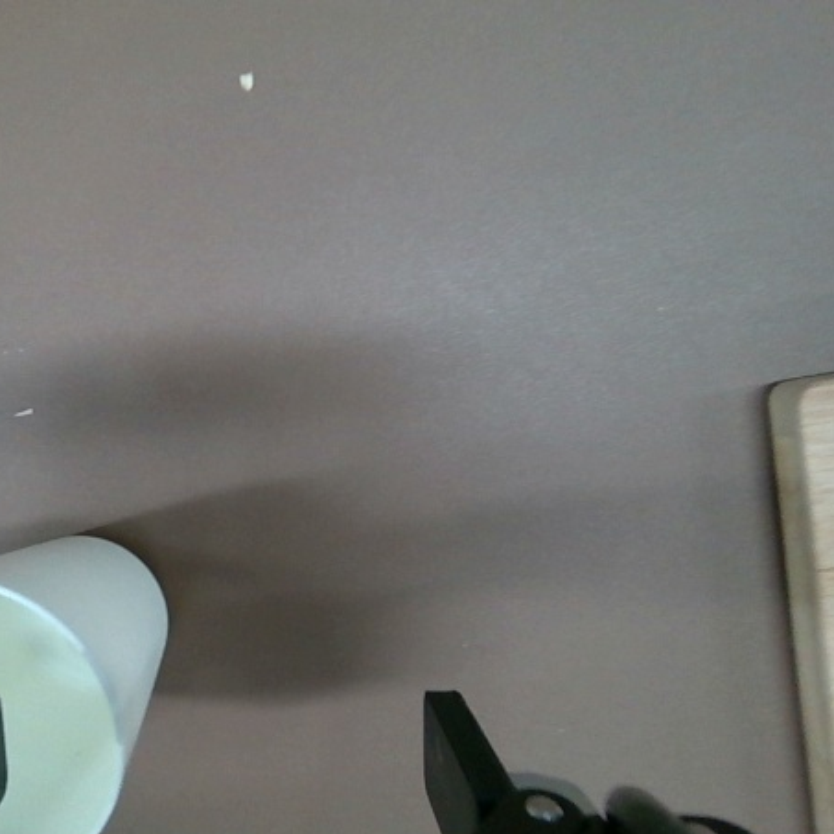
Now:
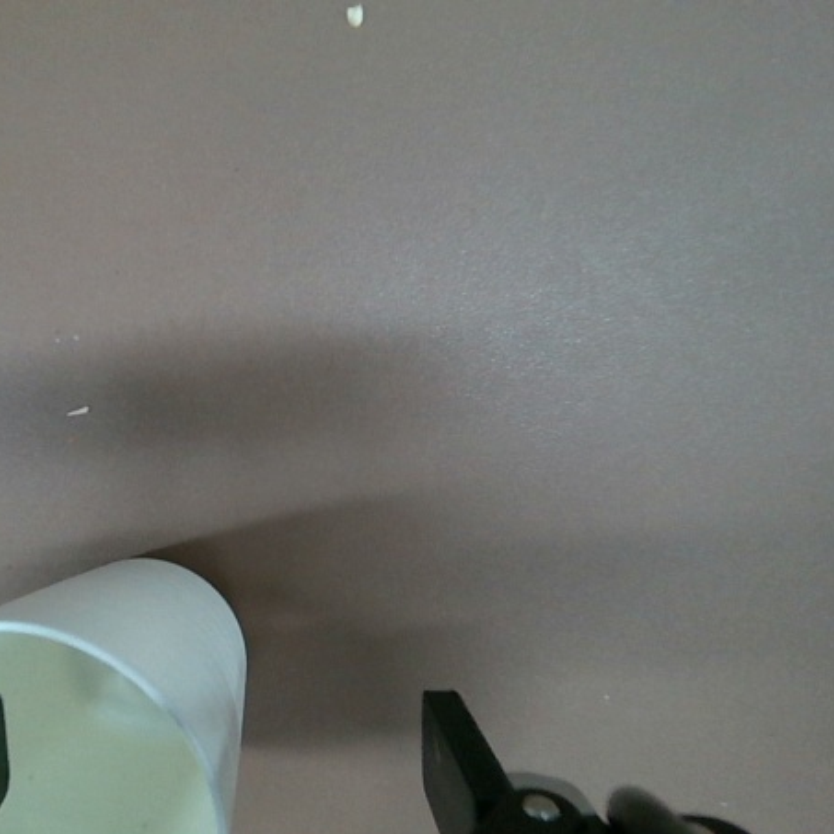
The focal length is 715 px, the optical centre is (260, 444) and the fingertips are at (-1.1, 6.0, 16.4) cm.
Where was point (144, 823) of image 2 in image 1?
[77, 752]
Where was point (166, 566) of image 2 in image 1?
[102, 541]
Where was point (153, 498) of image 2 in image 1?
[92, 483]
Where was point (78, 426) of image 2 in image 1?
[24, 425]
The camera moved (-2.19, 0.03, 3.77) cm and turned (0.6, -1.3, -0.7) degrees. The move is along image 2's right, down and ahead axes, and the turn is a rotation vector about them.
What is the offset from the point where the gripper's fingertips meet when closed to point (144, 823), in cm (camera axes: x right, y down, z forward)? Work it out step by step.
Match in image 1: (77, 752)
Lens distortion: small
Corrected for the turn = (77, 752) rotated by (-0.6, 1.3, 0.7) degrees = (90, 757)
Disparity in y = 757 - 823 = -66 px
Pixels from centre = 757 - 444 = 313 px
Depth = (focal length · move down - pixels from centre · move ahead) / disparity = (715 · 0.03 - 313 · 3.77) / (-66) = (21.45 - 1180.01) / (-66) = -1158.56 / (-66) = 17.6 cm
Right of the camera = (x - centre x) · depth / focal length = (144 - 260) · 17.6 / 715 = -2.9 cm
Down from the camera = (y - centre y) · depth / focal length = (823 - 444) · 17.6 / 715 = 9.3 cm
From the fingertips = (right, down, depth) - fingertips = (-2.9, 9.3, 17.6) - (-1.1, 6.0, 16.4) = (-1.8, 3.3, 1.2) cm
If I closed now, would that point be between the fingertips? no
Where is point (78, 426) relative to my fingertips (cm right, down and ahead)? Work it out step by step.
Match in image 1: (24, 425)
Lens distortion: small
Corrected for the turn = (24, 425) rotated by (-0.6, 1.3, 0.7) degrees = (42, 430)
Disparity in x = 42 - 78 = -36 px
Pixels from centre = 42 - 260 = -218 px
Depth = (focal length · move right - pixels from centre · move ahead) / disparity = (715 · (-2.19) - (-218) · 3.77) / (-36) = (-1565.85 - (-821.86)) / (-36) = -743.99 / (-36) = 20.7 cm
Right of the camera = (x - centre x) · depth / focal length = (78 - 260) · 20.7 / 715 = -5.3 cm
Down from the camera = (y - centre y) · depth / focal length = (426 - 444) · 20.7 / 715 = -0.5 cm
From the fingertips = (right, down, depth) - fingertips = (-5.3, -0.5, 20.7) - (-1.1, 6.0, 16.4) = (-4.2, -6.5, 4.3) cm
If I closed now, would that point be between the fingertips? no
